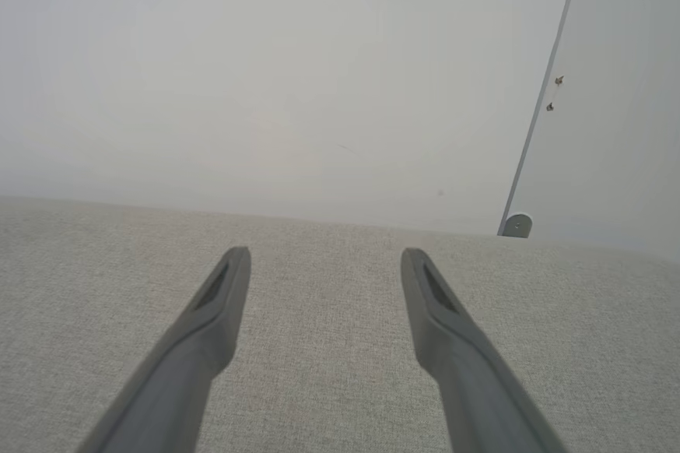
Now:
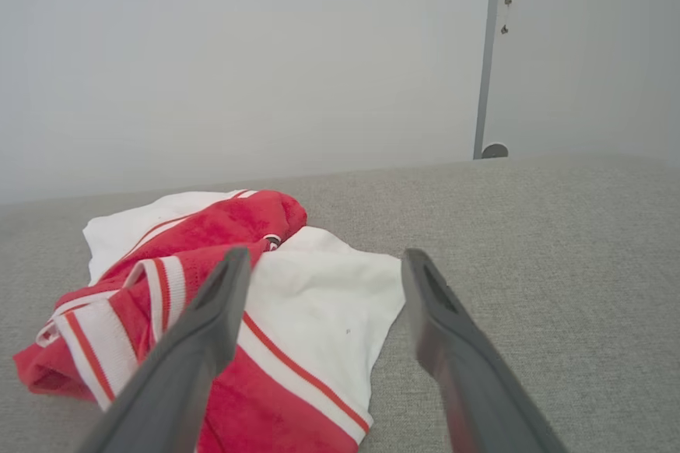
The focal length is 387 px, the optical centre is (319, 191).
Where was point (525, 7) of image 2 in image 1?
[575, 89]
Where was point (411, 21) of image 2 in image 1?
[462, 85]
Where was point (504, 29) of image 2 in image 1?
[550, 106]
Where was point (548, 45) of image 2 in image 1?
[591, 129]
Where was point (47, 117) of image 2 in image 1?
[80, 114]
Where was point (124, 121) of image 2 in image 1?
[156, 131]
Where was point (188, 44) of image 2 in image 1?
[236, 69]
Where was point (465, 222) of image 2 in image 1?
[508, 316]
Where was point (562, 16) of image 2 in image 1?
[610, 104]
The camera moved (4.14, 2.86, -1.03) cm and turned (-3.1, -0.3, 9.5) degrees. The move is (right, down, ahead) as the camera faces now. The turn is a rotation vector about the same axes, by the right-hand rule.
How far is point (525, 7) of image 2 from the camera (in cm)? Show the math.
Same point in image 1: (575, 89)
Lens distortion: small
With the camera's turn undone = (575, 89) rotated by (3.1, 0.3, -9.5) degrees = (560, 24)
Shift in x = 560 − 525 = 35 px
Pixels from centre = 560 − 319 = 241 px
Depth = (focal length × move right − pixels from centre × move ahead) / shift = (387 × 4.14 − 241 × (-1.03)) / 35 = (1602.18 − (-248.23)) / 35 = 1850.41 / 35 = 52.9 cm
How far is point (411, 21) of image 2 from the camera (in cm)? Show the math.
Same point in image 1: (462, 85)
Lens distortion: small
With the camera's turn undone = (462, 85) rotated by (3.1, 0.3, -9.5) degrees = (445, 39)
Shift in x = 445 − 411 = 34 px
Pixels from centre = 445 − 319 = 126 px
Depth = (focal length × move right − pixels from centre × move ahead) / shift = (387 × 4.14 − 126 × (-1.03)) / 34 = (1602.18 − (-129.78)) / 34 = 1731.96 / 34 = 50.9 cm
